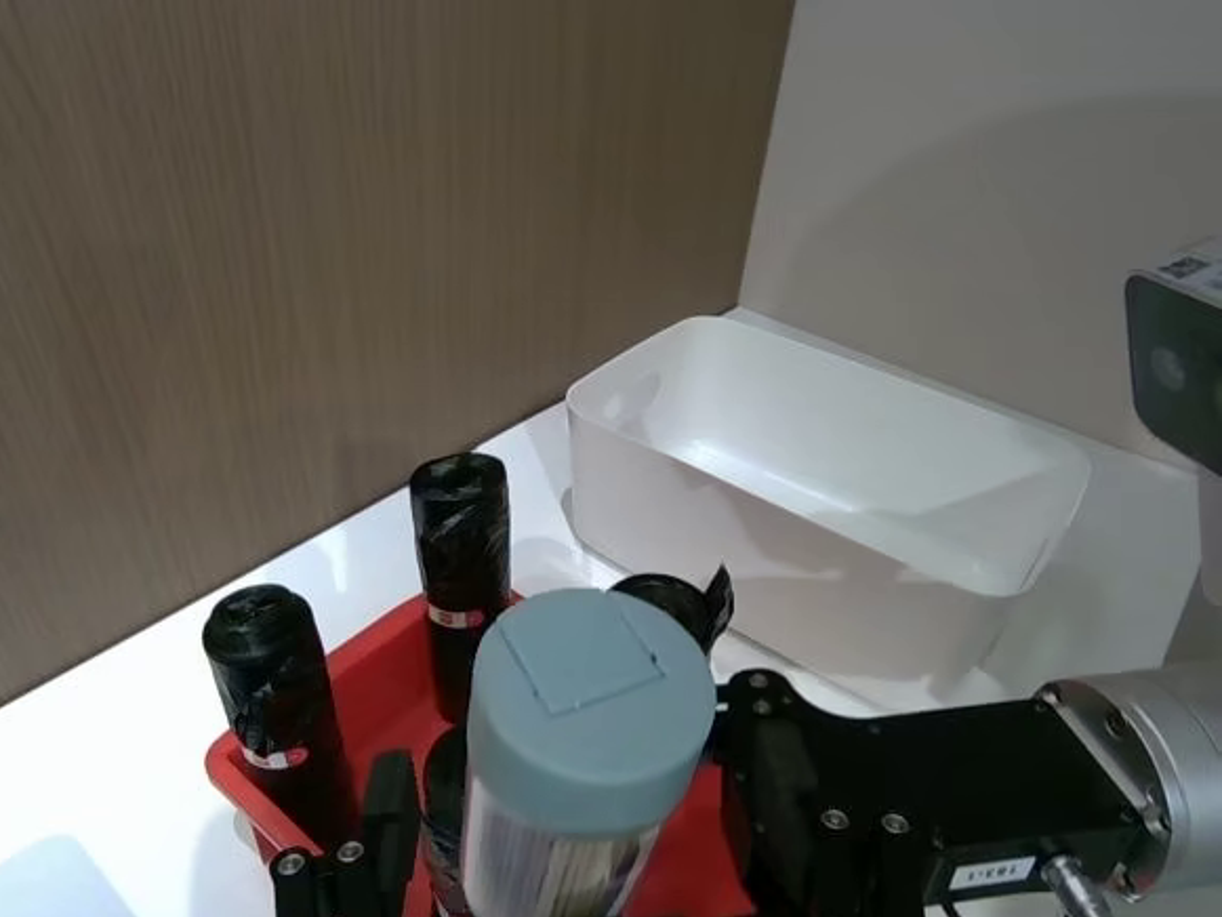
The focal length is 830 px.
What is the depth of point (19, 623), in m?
0.463
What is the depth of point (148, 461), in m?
0.479
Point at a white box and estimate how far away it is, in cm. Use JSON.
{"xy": [878, 510], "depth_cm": 63.2}
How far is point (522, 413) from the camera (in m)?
0.732
